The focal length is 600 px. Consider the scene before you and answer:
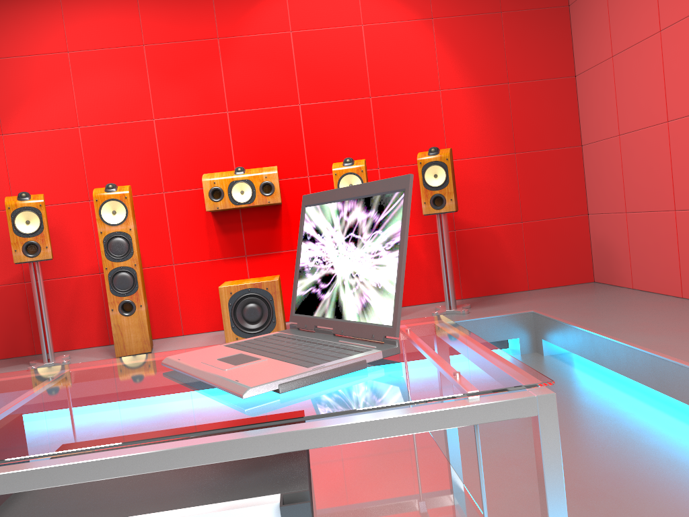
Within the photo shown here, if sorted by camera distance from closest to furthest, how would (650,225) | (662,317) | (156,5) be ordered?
(662,317) → (650,225) → (156,5)

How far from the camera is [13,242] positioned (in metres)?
3.48

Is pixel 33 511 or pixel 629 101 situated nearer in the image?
pixel 33 511

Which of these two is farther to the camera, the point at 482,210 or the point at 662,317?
the point at 482,210

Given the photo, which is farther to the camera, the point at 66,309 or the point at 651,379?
the point at 66,309

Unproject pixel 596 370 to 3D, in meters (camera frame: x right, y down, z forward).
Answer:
(1.29, 0.58, 3.07)

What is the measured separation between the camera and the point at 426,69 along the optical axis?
4210 mm

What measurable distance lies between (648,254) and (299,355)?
3353mm

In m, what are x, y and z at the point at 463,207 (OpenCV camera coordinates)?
(0.86, -0.36, 4.28)

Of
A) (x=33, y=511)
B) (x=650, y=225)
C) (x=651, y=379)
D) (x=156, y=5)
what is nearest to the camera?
(x=33, y=511)

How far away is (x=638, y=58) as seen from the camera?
3532mm

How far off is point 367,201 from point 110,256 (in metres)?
2.88

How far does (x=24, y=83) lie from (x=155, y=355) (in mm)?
3561

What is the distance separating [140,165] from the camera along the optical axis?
4.08 metres

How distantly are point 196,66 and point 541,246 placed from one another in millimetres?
2749

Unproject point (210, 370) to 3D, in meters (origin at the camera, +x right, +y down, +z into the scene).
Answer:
(-0.20, 0.17, 0.91)

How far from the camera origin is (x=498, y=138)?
4.28 meters

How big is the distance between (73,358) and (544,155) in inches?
137

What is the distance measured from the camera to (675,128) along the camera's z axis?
10.8 feet

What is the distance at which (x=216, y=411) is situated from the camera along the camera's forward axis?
76cm

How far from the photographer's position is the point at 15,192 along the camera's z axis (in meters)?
4.01

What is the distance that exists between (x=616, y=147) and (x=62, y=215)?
12.2 feet

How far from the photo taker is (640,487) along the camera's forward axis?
1.83m
